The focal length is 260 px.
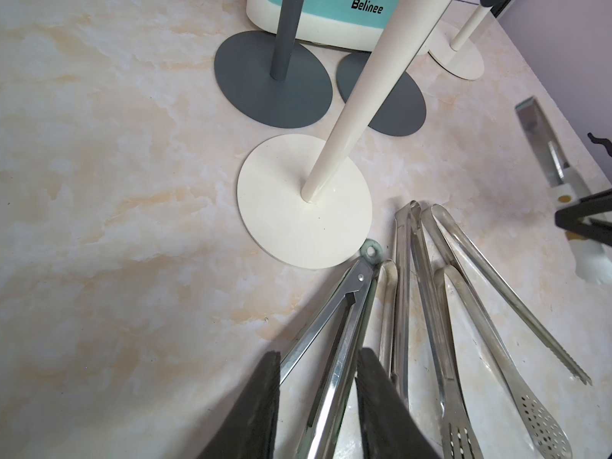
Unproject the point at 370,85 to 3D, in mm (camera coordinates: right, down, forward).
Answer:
(36, -73, 136)

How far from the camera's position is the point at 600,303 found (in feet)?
1.095

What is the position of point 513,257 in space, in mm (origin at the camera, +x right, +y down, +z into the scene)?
(264, 33, 315)

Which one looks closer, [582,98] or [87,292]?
[87,292]

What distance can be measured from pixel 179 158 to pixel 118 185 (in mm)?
51

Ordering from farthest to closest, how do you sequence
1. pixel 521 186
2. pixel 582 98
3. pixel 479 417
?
1. pixel 582 98
2. pixel 521 186
3. pixel 479 417

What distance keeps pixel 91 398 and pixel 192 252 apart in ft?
0.328

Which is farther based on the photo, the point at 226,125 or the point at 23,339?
the point at 226,125

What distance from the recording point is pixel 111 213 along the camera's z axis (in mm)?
202

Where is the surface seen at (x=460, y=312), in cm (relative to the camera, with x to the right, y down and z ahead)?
(16.4, 8.1, 26.6)

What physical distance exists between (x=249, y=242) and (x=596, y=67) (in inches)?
30.54

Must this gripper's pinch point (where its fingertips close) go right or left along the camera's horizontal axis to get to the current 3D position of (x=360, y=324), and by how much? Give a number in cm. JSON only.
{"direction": "right", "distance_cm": 4.3}

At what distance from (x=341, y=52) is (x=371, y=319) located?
13.06 inches

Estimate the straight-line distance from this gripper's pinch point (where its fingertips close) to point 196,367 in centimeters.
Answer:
12.7

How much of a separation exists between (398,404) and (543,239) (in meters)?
0.415

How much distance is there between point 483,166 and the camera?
360 mm

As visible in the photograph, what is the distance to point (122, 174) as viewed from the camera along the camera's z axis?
21.4 centimetres

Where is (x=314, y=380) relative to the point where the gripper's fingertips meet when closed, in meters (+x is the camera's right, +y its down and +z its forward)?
(0.003, 0.064, 0.109)

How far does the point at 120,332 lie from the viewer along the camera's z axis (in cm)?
18.0

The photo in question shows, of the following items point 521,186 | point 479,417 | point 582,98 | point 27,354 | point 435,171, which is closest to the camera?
point 27,354

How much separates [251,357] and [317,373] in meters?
0.055

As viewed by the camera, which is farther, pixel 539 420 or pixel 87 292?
pixel 539 420

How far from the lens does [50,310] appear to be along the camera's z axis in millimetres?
173

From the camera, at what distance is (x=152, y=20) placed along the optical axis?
0.273m

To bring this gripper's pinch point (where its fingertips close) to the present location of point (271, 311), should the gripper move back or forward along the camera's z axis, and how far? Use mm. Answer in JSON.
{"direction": "forward", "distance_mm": 115}

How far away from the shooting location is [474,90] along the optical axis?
425 millimetres

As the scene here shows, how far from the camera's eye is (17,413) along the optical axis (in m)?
0.155
